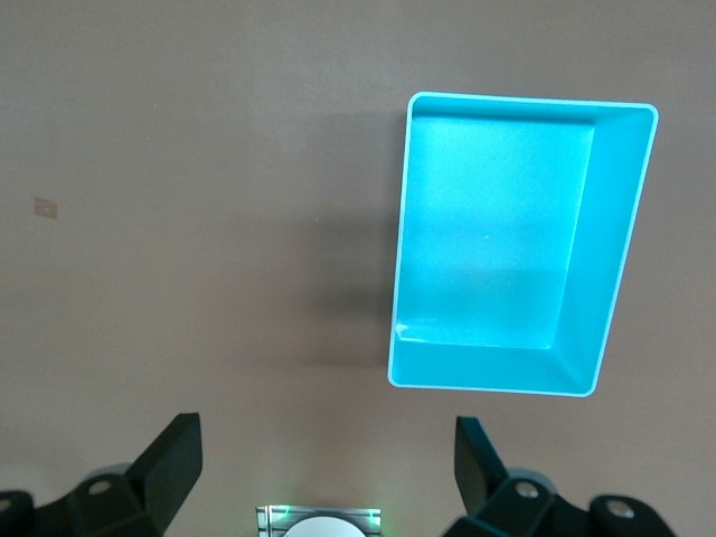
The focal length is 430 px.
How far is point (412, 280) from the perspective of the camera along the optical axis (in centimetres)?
56.6

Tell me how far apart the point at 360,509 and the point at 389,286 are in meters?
0.371

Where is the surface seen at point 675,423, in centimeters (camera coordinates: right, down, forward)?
(45.0, 22.0, 61.4)

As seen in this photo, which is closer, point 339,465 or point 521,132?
point 521,132

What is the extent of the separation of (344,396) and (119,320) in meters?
0.331

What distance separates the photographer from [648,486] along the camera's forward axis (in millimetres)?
645

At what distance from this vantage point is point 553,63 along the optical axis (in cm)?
49.1

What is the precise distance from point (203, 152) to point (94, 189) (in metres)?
0.152

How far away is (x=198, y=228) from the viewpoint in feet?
1.826

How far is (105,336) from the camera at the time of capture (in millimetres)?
603

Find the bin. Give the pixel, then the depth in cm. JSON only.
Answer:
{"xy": [618, 257], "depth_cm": 45.6}

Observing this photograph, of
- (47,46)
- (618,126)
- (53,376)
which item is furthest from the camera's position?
(53,376)

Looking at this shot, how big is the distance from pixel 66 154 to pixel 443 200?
18.66 inches

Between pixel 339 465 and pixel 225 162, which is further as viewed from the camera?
pixel 339 465

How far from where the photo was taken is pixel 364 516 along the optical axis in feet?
2.225

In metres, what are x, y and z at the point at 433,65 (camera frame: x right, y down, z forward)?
(0.084, -0.236, 0.495)

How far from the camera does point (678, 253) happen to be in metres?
0.546

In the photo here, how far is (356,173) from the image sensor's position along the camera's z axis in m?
0.532
